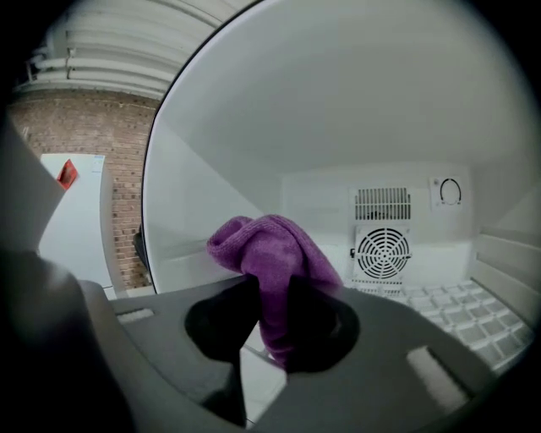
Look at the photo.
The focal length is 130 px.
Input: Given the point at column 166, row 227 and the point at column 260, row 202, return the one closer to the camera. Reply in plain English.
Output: The point at column 166, row 227 is closer.
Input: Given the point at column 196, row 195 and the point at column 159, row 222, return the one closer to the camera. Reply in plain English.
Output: The point at column 159, row 222 is closer.
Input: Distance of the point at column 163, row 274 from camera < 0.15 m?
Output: yes
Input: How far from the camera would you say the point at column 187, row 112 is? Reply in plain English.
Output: Its depth is about 0.066 m.
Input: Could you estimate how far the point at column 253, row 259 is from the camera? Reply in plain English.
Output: Somewhere near 0.091 m.
